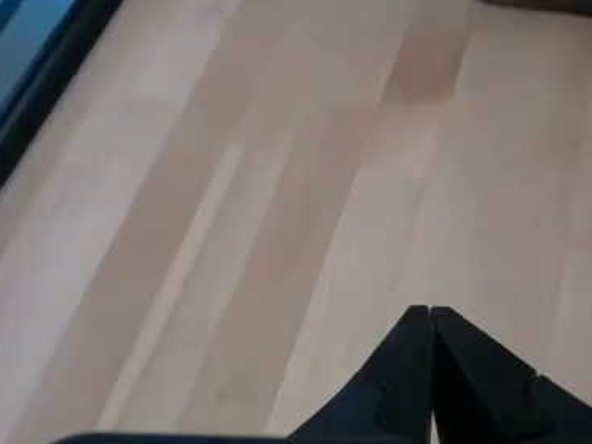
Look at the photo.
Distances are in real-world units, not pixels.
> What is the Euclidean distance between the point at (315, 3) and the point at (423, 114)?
13.9 centimetres
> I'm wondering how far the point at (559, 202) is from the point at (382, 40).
17.9 centimetres
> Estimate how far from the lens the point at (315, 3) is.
41.8 centimetres
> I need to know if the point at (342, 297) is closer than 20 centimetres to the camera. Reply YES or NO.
NO
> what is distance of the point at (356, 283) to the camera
30.8 centimetres
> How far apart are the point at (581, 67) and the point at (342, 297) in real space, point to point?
23.6 centimetres
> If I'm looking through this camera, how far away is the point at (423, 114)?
35.3 centimetres
